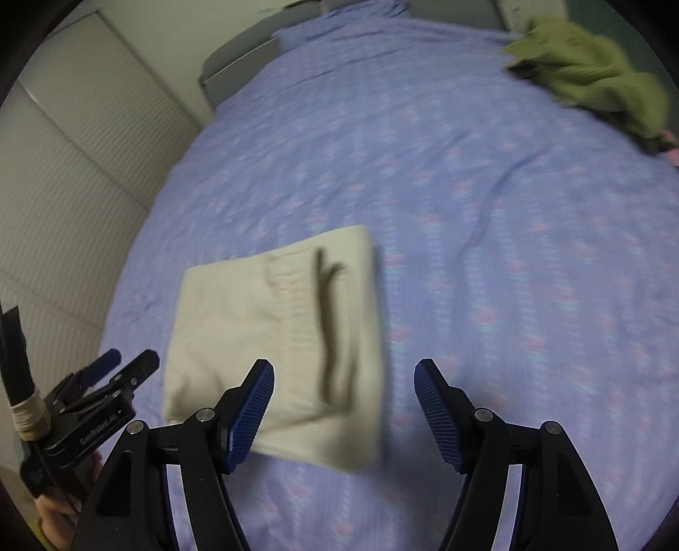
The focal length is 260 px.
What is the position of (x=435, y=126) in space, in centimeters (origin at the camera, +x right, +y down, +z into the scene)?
(15.9, -28.3, 36.1)

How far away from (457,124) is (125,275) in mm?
1010

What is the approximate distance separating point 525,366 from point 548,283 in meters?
0.09

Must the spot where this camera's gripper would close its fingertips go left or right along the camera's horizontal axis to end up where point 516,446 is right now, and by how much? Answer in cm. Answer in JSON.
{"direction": "right", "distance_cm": 5.5}

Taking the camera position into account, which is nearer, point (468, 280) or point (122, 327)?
point (468, 280)

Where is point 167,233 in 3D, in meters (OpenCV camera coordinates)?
(-0.481, -0.158, 0.585)

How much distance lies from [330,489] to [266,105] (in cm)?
106.1

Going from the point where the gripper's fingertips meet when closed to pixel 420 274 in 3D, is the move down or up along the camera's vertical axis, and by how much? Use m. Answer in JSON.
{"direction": "up", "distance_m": 0.054}

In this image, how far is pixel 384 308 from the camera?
0.882ft

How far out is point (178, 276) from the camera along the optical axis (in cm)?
46.3

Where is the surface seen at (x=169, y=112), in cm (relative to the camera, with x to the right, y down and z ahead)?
(-137.7, -141.4, 134.5)

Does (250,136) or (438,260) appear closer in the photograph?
(438,260)

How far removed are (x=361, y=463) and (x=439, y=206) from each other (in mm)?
296

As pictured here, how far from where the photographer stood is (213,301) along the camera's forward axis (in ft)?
1.03

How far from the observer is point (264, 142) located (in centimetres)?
56.0

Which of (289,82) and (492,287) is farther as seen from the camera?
(289,82)

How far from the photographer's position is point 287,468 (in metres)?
0.23

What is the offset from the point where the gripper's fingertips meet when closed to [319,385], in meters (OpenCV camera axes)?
(-0.022, 0.047, 0.088)

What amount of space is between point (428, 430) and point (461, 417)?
6.31 inches

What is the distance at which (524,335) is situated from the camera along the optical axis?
0.664ft

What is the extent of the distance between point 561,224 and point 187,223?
728 millimetres

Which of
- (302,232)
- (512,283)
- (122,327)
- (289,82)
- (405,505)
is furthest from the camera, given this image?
(289,82)

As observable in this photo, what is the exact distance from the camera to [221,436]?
6.6 cm

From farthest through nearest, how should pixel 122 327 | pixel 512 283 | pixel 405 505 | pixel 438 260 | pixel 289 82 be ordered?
pixel 289 82 → pixel 122 327 → pixel 438 260 → pixel 512 283 → pixel 405 505

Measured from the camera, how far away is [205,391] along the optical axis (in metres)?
0.27

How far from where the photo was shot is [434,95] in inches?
16.08

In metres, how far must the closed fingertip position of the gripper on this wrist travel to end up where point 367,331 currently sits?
0.12
